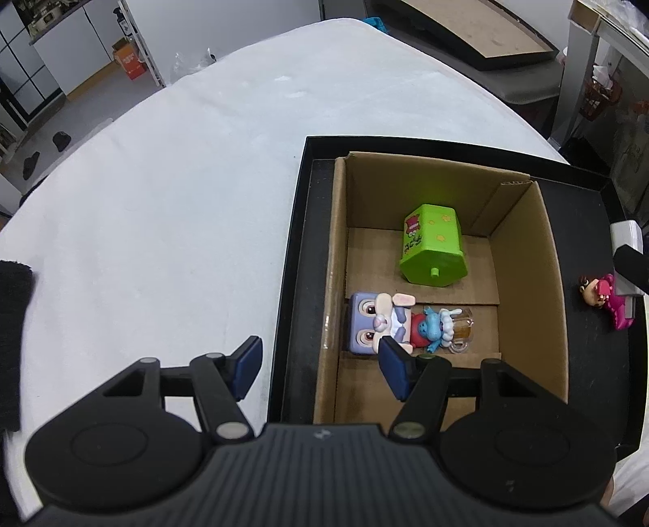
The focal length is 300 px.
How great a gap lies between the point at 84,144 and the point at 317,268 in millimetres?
553

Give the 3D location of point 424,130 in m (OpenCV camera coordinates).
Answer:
(0.130, -0.176, 0.337)

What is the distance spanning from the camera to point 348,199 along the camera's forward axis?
0.772 ft

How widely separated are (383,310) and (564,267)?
22.5cm

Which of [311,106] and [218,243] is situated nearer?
[218,243]

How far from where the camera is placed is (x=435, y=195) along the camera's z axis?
22.0cm

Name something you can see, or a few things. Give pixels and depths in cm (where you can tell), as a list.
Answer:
- orange box (131, 62): 129.4 cm
- pink doll (604, 300)
- cardboard box (523, 260): 19.6 cm
- green toy bin (432, 245): 20.8 cm
- clear mug (442, 326)
- white cloth-covered table (183, 195): 33.2 cm

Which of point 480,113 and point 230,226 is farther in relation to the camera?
point 480,113

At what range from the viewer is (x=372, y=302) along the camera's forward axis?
20.8cm

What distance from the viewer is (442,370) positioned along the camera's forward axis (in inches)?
3.47

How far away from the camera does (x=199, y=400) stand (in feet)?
0.231

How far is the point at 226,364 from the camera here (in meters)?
0.102

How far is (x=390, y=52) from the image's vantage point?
416mm

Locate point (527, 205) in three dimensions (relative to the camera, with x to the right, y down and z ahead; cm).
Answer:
(15.8, -5.0, 18.8)

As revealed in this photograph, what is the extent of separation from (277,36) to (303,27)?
0.060 metres

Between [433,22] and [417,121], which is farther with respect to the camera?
[433,22]

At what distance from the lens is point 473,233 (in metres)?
0.257

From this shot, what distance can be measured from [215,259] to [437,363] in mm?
248
